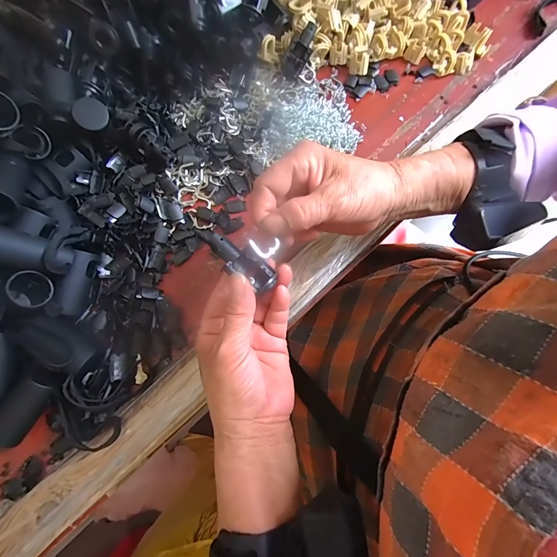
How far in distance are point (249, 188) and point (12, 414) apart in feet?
0.961

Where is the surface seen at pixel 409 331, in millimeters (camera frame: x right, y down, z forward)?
(114, 46, 275)

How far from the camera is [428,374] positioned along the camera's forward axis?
0.552ft

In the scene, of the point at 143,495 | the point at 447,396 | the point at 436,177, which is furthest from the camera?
the point at 143,495

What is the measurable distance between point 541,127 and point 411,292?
0.162 m

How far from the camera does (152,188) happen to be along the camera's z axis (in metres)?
0.326

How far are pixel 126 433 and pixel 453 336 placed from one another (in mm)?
266

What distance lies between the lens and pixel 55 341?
0.893 feet

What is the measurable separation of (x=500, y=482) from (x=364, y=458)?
0.517 feet

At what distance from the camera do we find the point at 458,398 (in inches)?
6.03

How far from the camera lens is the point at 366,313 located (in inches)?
13.07

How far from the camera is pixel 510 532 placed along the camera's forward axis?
102 millimetres

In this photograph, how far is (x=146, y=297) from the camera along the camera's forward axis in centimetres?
30.6

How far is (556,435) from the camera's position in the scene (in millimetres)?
114

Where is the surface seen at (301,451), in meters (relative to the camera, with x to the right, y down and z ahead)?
(0.023, 0.171, 0.313)

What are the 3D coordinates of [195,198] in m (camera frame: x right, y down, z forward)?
(-0.089, -0.086, 0.342)

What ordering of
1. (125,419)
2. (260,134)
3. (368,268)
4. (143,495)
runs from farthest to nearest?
(143,495) > (368,268) > (260,134) > (125,419)

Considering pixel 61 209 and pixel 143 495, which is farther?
pixel 143 495

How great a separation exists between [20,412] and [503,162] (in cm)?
42.6

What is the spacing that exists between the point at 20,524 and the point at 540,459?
1.176 ft

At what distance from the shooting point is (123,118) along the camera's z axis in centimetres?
33.3

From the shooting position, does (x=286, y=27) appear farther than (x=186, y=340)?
Yes

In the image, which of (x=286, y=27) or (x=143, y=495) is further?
(x=143, y=495)
